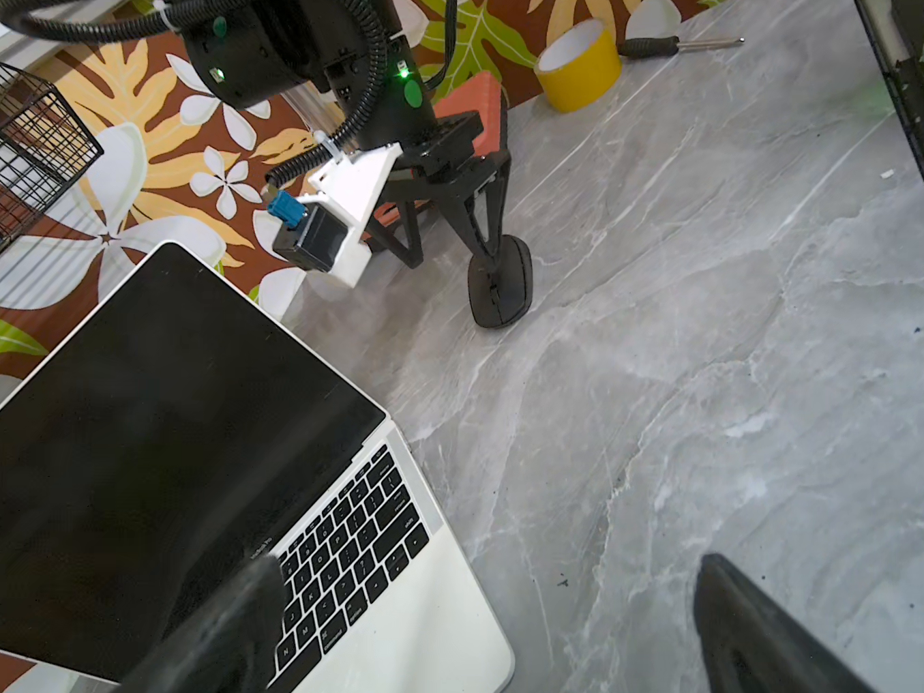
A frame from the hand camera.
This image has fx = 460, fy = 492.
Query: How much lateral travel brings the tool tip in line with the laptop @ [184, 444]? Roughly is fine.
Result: Left 22 cm.
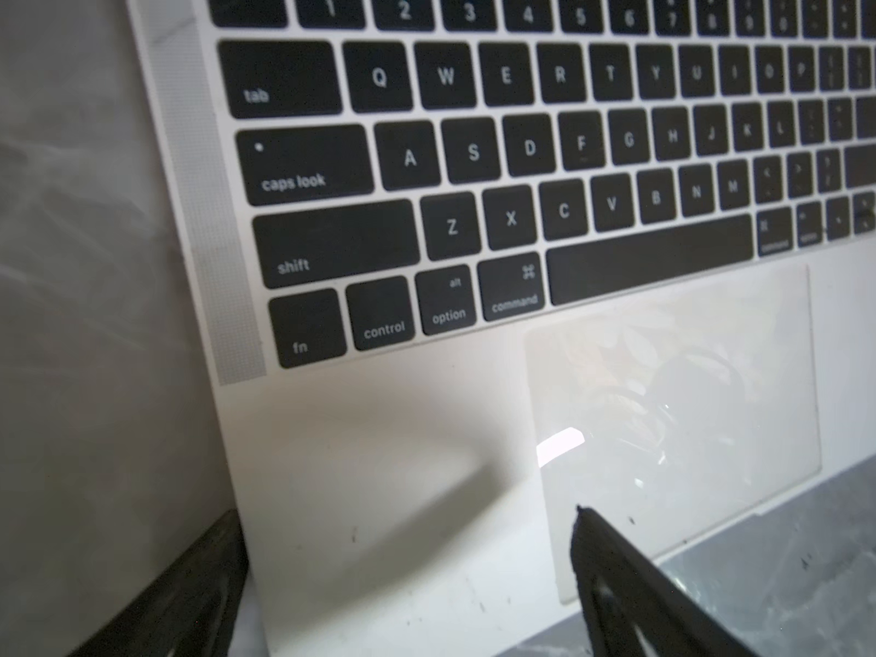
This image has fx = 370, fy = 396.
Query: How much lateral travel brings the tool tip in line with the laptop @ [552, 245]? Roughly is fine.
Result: Right 4 cm.
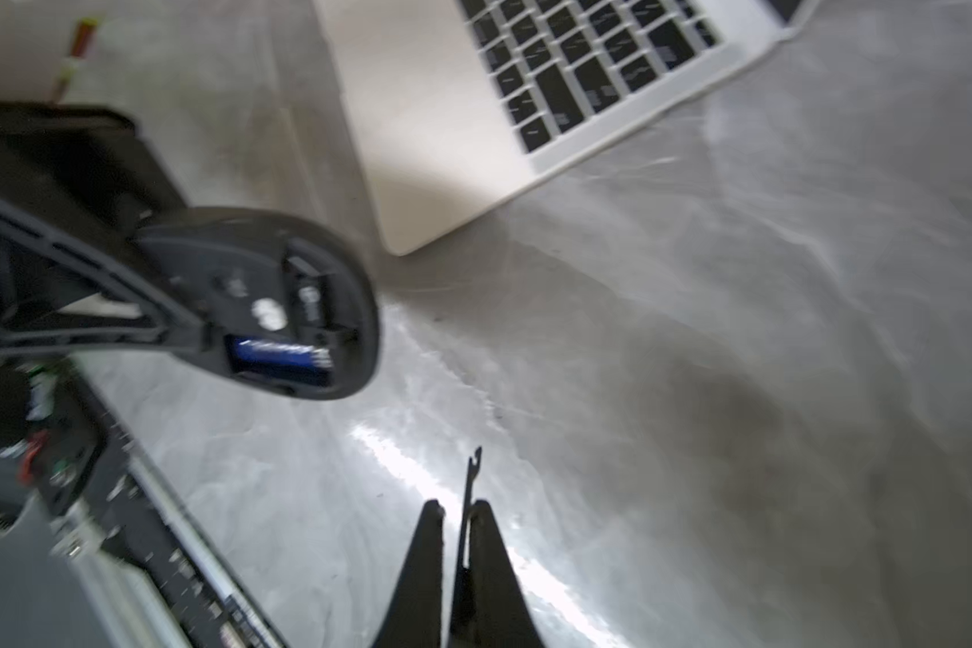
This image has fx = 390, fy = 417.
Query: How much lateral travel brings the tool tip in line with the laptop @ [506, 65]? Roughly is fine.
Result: Right 3 cm.
